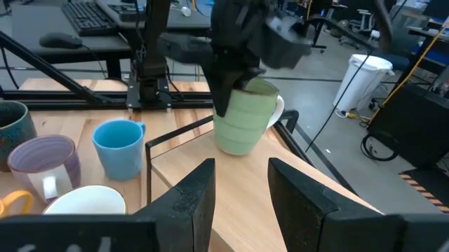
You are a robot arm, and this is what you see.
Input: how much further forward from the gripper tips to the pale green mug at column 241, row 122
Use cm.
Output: About 19.9cm
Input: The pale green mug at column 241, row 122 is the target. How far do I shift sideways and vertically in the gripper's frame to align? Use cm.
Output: Right 1.5cm, then down 4.8cm
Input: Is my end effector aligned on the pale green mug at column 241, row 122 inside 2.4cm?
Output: No
